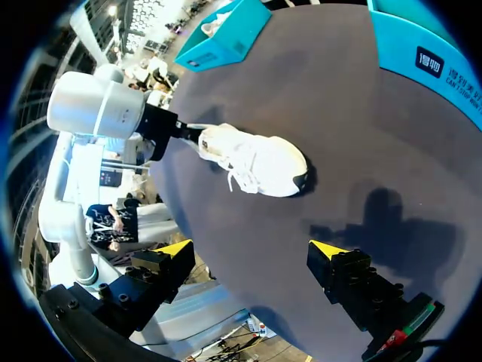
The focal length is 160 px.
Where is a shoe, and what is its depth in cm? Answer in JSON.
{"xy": [266, 166], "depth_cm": 24.3}
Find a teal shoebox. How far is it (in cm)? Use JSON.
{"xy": [203, 53], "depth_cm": 39.1}
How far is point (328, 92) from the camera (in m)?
0.24
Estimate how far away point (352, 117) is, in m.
0.22
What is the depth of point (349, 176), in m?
0.22
